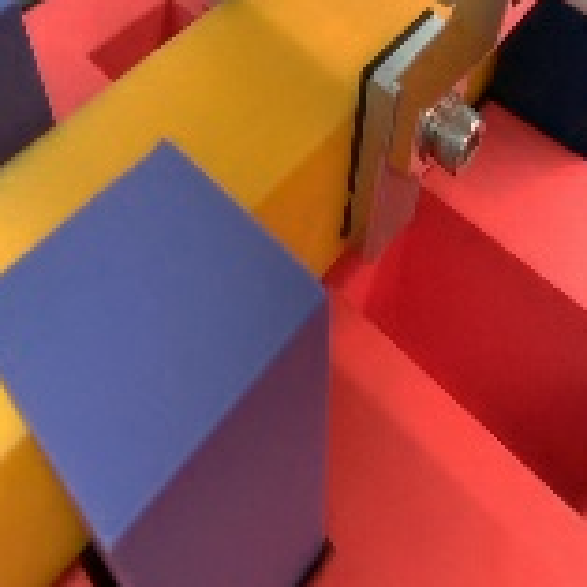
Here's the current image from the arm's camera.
From the camera, how far is pixel (286, 69)? Answer in inches.
Answer: As far as I can tell, pixel (286, 69) is 4.6in from the camera.
Estimate the distance that separates pixel (454, 360) and pixel (390, 207). Answer in inches.
Answer: The vector from pixel (454, 360) to pixel (390, 207) has a length of 2.2in.
Which is farther away in this picture, pixel (61, 259) or pixel (390, 207)?
Answer: Of pixel (61, 259) and pixel (390, 207), the more remote from the camera is pixel (390, 207).
Less than 4in between the lens and pixel (558, 401)?
Answer: No
What's the range from the camera to pixel (211, 487)? Answer in inches.
Answer: As far as I can tell, pixel (211, 487) is 2.5in from the camera.
